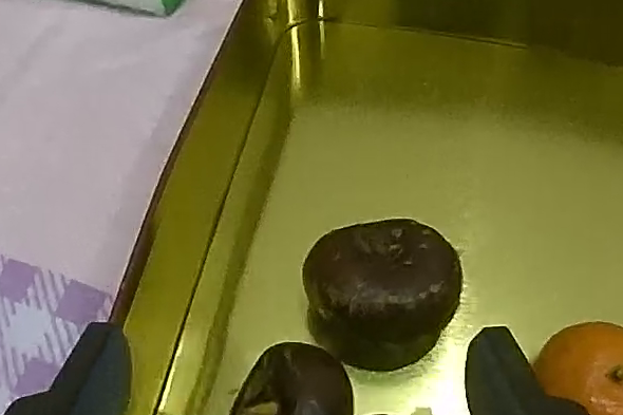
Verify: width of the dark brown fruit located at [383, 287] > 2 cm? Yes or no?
Yes.
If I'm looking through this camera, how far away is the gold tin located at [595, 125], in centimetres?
Approximately 21 cm.
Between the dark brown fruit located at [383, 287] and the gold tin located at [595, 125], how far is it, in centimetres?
Approximately 11 cm.
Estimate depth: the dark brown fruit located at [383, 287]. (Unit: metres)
Approximately 0.15 m.
